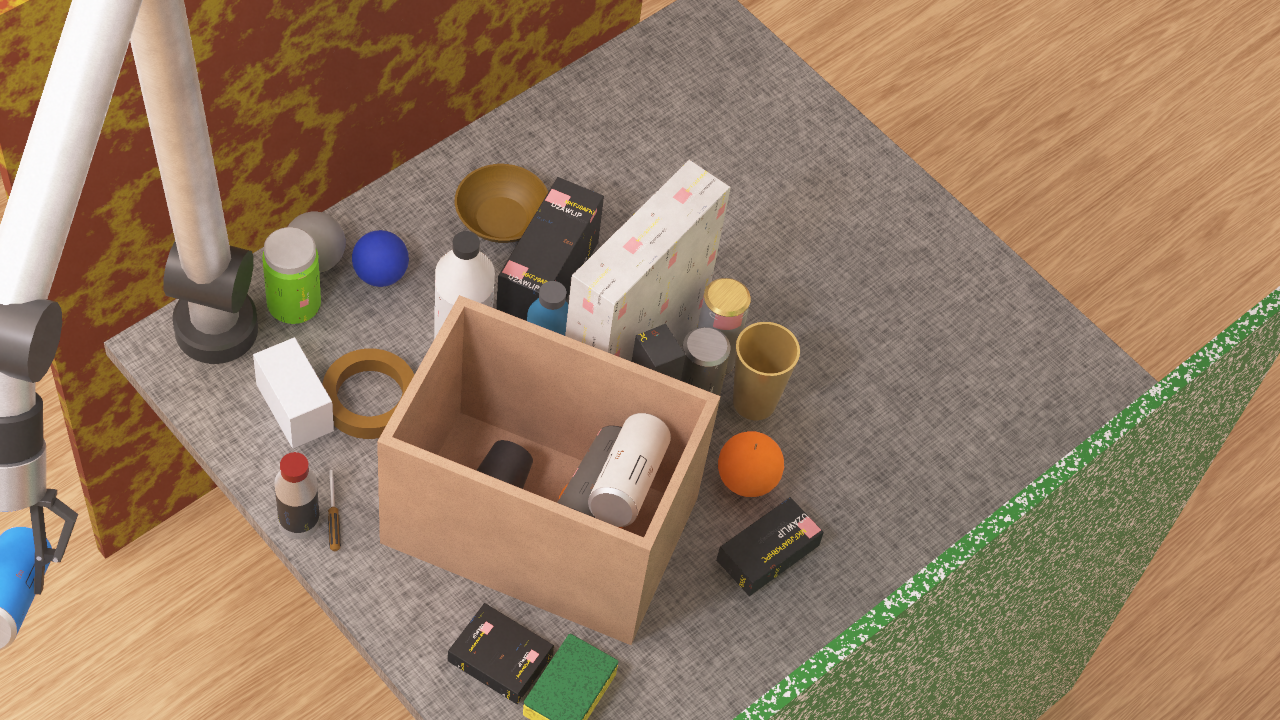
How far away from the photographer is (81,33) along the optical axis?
1854mm

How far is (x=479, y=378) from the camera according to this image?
7.899 feet

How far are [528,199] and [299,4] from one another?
0.36 meters

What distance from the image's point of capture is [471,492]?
87.08 inches

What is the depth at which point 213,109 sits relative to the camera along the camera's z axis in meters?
2.56

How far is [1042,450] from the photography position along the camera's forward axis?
2530 mm

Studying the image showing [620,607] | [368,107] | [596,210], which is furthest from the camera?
[368,107]

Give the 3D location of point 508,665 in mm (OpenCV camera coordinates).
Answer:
(-139, 323, 2292)

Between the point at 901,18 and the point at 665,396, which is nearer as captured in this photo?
the point at 665,396

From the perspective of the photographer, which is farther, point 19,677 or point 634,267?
point 19,677

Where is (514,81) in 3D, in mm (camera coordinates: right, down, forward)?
(-174, -385, 2996)

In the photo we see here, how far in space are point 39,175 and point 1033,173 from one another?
219.9cm

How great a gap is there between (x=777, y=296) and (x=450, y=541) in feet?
1.79

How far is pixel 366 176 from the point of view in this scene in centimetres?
290.4

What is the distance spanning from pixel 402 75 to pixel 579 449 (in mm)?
628

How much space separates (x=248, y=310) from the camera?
2.50m

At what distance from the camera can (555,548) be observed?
2238 millimetres
